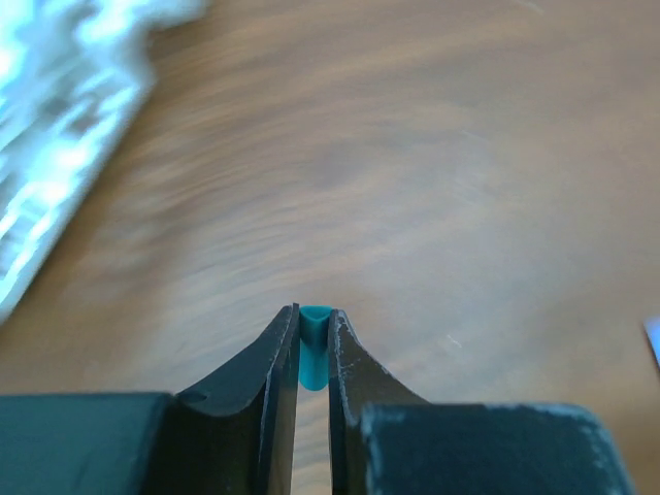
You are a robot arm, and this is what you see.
- Would you say the teal cap at column 312, row 352 is behind the point at column 17, row 423, depth-wise, from the camera's view? Return a boolean.
= true
- Please tell me the depth of the point at column 498, row 320 as seen from the camera. In inches, please. No need to be exact. Leave out the unit.
= 10
- For the point at column 519, row 128 and the point at column 28, row 224, which is farther from the camera?
= point at column 519, row 128
- What's the camera's distance to the point at column 444, row 230, in inches? No need to be exact. Leave out the unit.
= 10
- camera to the point at column 88, row 254 distance pls
In inches, please. No need to be exact. Leave out the unit.
= 11
- does the camera sit more than 20 inches from the point at column 552, row 273
Return a boolean.
= false
- Let me check the distance from the teal cap at column 312, row 352 to the point at column 444, row 230. In inches, please. No need to be exact. Leave out the unit.
= 6
- Work out how far the point at column 519, row 128 is from the point at column 17, row 423. In inches, please. No need to be exact. Leave out the unit.
= 11
